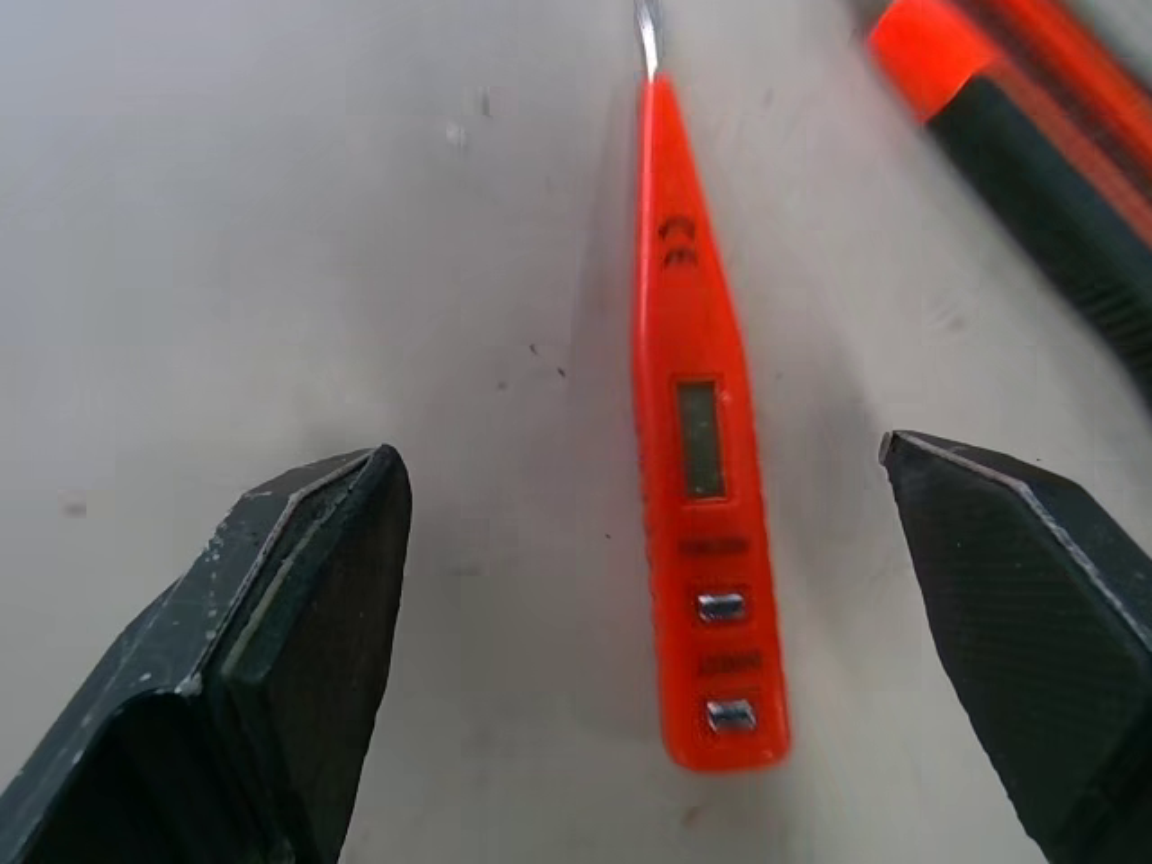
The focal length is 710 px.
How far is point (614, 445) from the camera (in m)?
0.102
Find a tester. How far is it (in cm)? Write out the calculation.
Pixel: (692, 449)
Opposite edges: (664, 76), (729, 768)
Span in pixels = sqrt((729 - 664)**2 + (768 - 76)**2) = 695 px
True span ~ 10.3 cm
Depth = focal length * true span / span in pixels = 710 * 10.3 / 695 = 10.5 cm
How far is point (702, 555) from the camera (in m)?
0.099
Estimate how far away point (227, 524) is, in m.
0.069
